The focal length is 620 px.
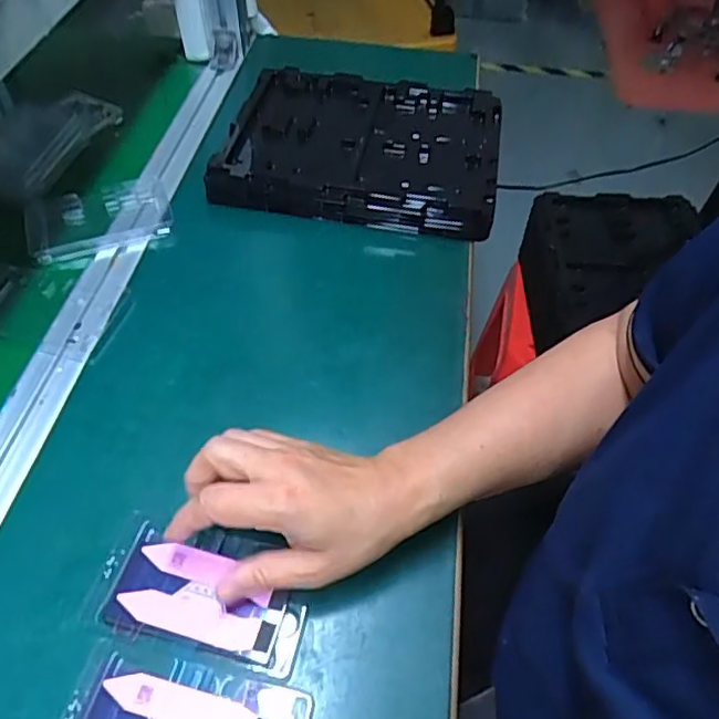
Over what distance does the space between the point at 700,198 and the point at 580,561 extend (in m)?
0.956

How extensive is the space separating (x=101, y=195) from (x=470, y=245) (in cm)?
35.7

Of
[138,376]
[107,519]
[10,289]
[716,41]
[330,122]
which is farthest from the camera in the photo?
[716,41]

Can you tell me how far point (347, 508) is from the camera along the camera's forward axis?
1.151 feet

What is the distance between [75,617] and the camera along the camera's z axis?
0.364 metres

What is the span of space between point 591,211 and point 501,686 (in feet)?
2.153

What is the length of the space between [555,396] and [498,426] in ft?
0.147

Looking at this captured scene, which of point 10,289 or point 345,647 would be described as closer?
point 345,647

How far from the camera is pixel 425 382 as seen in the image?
0.499 meters

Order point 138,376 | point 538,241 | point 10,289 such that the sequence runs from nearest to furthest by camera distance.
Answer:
1. point 138,376
2. point 10,289
3. point 538,241

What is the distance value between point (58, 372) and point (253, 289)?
0.170m

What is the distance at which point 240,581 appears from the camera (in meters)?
0.352

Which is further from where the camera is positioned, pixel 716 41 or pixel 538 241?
pixel 716 41

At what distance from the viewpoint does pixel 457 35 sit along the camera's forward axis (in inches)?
76.80

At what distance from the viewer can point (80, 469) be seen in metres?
0.430

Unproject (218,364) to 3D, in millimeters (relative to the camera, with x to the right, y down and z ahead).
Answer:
(-110, 4, 483)

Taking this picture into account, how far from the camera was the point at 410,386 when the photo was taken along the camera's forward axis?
1.624 feet

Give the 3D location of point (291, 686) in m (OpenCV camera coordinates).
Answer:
(-0.038, 0.184, 0.347)

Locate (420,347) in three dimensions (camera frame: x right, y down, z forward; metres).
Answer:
(0.051, -0.010, 0.515)

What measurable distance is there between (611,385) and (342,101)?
17.65 inches

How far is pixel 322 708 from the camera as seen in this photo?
0.344m

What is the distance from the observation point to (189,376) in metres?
0.475

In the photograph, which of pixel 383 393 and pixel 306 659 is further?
pixel 383 393
